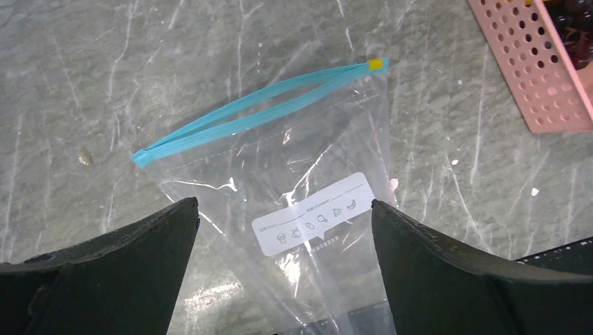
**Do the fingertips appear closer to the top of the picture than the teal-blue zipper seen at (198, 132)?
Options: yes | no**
no

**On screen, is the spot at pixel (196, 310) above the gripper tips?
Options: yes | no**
no

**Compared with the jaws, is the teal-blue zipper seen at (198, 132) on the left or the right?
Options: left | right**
left

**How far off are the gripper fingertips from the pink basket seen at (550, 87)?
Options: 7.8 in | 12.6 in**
12.6 in

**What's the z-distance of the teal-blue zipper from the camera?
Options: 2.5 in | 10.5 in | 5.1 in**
10.5 in

